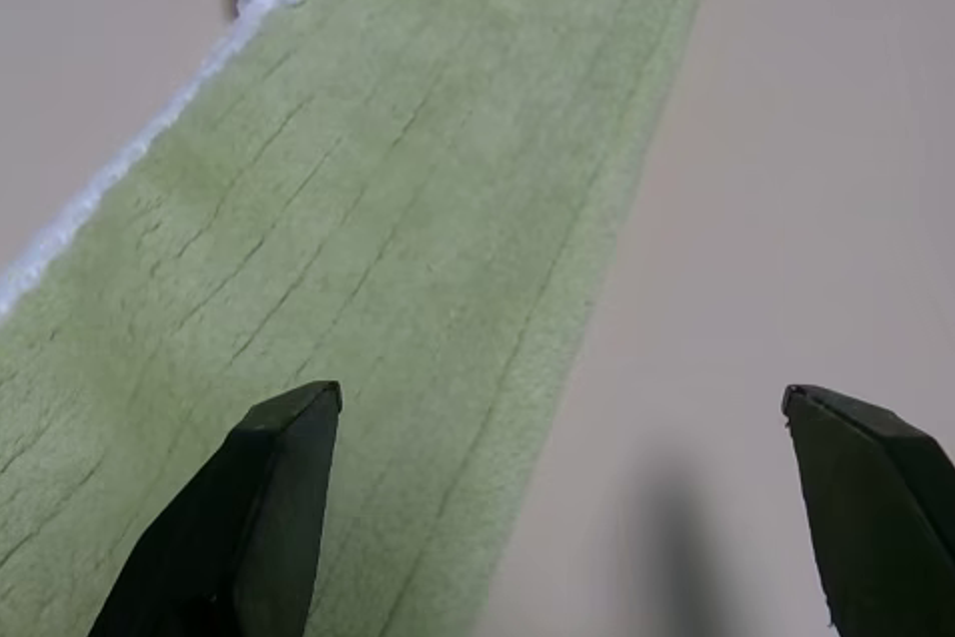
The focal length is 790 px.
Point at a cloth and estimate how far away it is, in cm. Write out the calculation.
Position in the image: (349, 245)
Endpoints: (72, 242), (551, 418)
Span in the image = √((551 - 72)² + (418 - 242)²) = 510 px
Actual span ≈ 10.9 cm
Distance from the camera = focal length · actual span / span in the image = 790 · 10.9 / 510 = 16.9 cm
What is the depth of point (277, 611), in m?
0.088
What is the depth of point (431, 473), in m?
0.156
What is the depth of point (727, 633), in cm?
14.6
